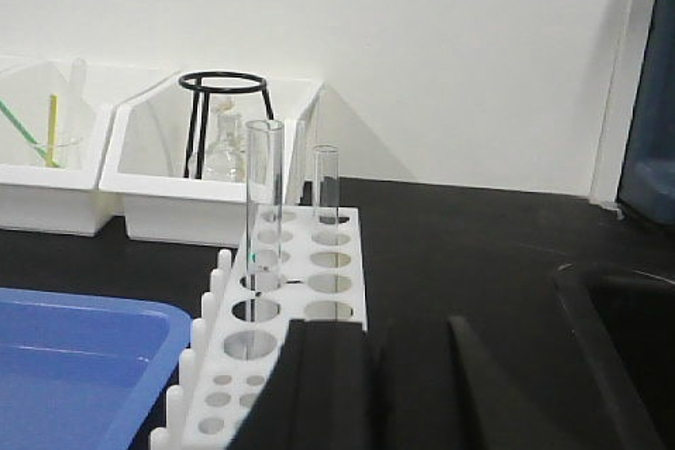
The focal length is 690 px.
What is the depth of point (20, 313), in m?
0.44
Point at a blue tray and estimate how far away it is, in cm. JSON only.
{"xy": [42, 382], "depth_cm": 41.7}
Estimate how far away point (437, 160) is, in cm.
80.1
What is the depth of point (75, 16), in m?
0.77
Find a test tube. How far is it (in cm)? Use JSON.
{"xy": [265, 134], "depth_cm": 31.8}
